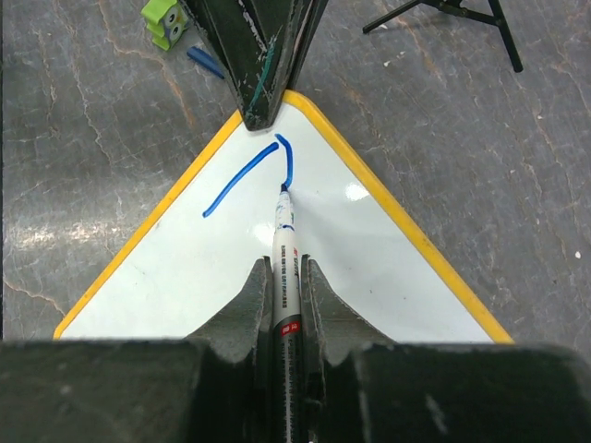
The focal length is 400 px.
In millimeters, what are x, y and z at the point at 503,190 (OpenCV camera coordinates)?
(221, -33, 422)

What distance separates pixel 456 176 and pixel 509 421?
1.379ft

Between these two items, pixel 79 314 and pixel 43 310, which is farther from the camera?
pixel 43 310

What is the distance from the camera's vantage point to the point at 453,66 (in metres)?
0.445

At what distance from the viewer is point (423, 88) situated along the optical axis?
0.433 meters

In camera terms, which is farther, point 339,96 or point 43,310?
point 339,96

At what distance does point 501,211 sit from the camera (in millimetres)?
416

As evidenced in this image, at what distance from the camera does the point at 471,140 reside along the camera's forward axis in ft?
1.406

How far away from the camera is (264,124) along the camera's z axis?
18.6cm

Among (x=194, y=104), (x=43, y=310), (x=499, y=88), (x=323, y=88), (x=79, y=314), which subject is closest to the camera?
(x=79, y=314)

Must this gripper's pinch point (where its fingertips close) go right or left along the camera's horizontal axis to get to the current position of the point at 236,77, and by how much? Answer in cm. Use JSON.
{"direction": "left", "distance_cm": 2.4}

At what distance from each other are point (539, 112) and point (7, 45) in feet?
1.817

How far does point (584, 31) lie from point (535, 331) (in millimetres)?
373

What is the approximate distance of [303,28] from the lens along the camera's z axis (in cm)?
16.4

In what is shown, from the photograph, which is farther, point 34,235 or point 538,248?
point 538,248

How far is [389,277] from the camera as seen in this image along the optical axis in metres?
0.183

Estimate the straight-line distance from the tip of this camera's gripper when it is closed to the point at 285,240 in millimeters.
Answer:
13

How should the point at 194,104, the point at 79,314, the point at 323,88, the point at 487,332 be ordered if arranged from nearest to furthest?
the point at 487,332, the point at 79,314, the point at 194,104, the point at 323,88

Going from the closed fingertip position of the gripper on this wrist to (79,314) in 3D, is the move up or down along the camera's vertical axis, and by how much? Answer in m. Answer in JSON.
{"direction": "down", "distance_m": 0.049}

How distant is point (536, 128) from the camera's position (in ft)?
1.462

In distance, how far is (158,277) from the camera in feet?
0.798

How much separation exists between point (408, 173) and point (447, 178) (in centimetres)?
4.3

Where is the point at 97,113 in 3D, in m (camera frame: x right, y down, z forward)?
(-0.184, -0.100, 0.370)

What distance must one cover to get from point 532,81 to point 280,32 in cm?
41.6

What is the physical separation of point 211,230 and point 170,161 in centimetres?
18.0

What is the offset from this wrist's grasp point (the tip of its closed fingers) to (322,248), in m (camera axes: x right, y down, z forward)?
(0.015, -0.004, 0.044)

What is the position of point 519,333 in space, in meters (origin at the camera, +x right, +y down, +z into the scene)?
(0.221, 0.111, 0.391)
